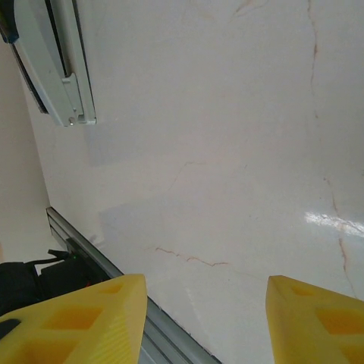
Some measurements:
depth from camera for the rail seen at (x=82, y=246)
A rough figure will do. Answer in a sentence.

It's 48 centimetres away.

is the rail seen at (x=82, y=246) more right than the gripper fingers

No

